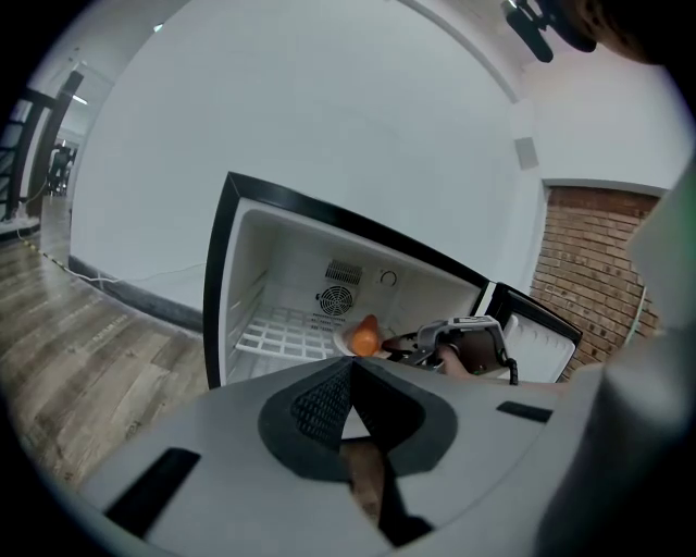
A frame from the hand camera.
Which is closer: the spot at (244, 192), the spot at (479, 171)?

the spot at (244, 192)

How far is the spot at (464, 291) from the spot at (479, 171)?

776 mm

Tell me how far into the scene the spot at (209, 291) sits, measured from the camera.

149 mm

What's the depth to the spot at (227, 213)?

133 mm

